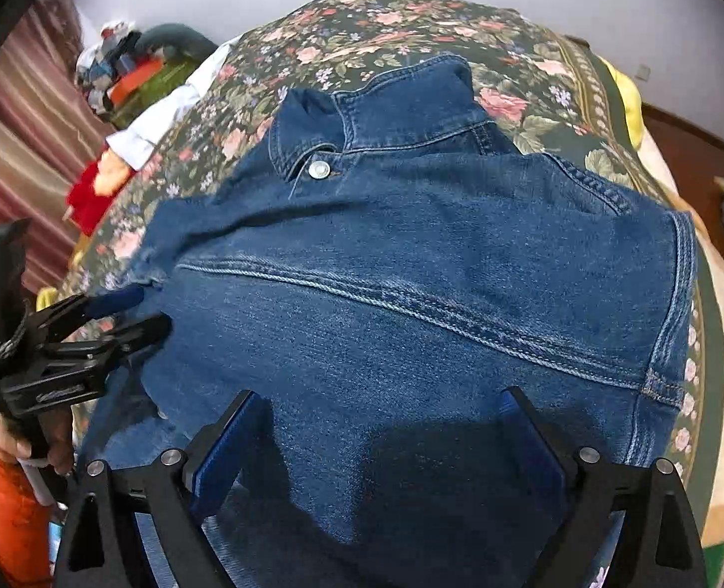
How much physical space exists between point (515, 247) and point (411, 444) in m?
0.10

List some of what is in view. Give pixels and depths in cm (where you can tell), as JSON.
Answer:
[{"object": "partly folded denim jacket", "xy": [425, 278], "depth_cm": 12.7}, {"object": "bed", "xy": [540, 63]}]

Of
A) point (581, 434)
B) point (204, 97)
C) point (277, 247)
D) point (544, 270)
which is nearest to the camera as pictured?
point (581, 434)

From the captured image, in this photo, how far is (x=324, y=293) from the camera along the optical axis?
139 mm

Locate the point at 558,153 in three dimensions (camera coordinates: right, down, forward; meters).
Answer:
(0.136, -0.101, 0.167)

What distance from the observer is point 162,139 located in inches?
18.32

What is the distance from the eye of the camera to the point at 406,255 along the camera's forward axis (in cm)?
13.8

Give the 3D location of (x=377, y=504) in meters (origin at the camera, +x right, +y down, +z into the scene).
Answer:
(0.005, 0.075, 0.091)

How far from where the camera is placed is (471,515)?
8.1cm

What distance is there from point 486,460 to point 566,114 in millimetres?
295

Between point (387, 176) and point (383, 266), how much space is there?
0.09 metres

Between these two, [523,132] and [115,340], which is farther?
[523,132]

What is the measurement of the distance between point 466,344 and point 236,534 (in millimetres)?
124

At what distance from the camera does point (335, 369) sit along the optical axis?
0.397 feet

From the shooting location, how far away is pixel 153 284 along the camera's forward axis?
0.23 metres

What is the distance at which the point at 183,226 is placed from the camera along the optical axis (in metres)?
0.28

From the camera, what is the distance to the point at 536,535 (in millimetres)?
70

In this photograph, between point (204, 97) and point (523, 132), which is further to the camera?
point (204, 97)
